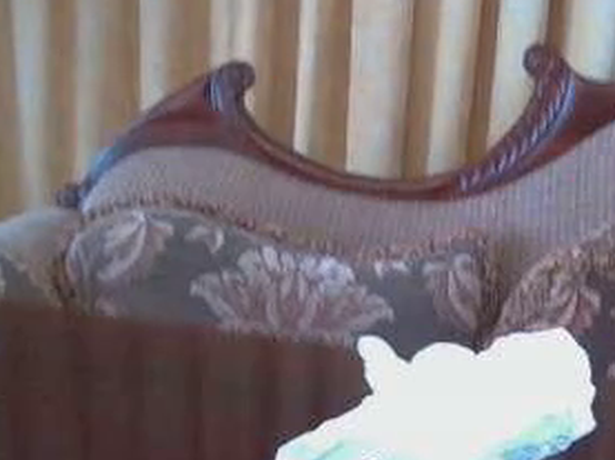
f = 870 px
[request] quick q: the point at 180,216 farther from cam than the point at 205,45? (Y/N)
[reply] N
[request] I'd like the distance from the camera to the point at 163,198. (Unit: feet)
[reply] 5.0 ft
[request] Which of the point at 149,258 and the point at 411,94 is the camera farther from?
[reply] The point at 411,94
